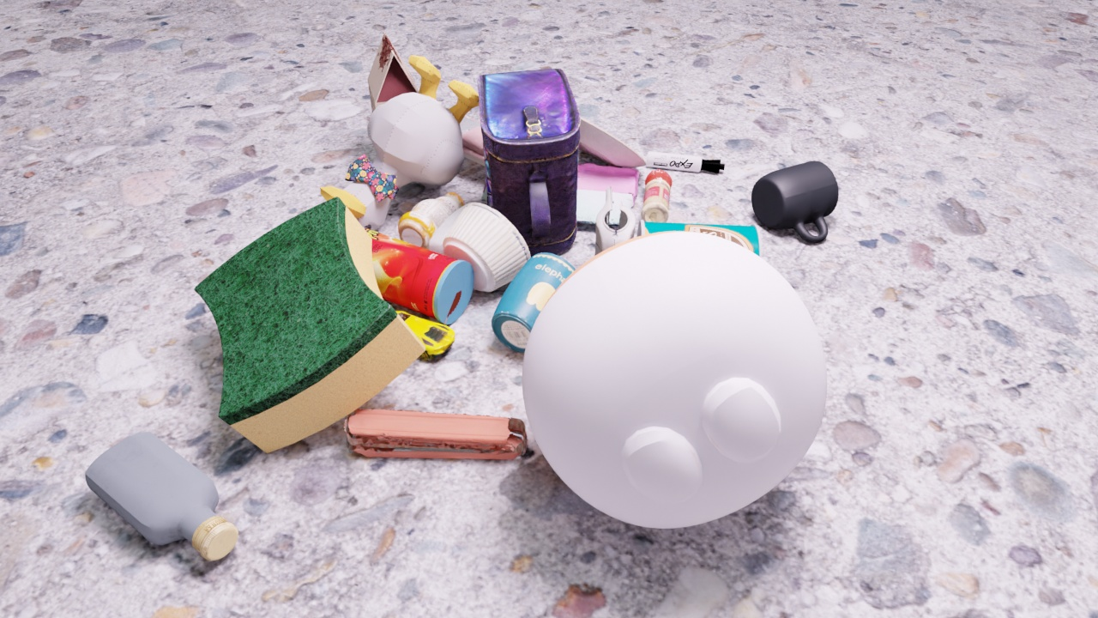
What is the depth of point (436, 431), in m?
0.773
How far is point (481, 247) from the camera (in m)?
0.973
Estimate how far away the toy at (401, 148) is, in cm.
112.2
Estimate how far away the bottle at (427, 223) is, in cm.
109.9
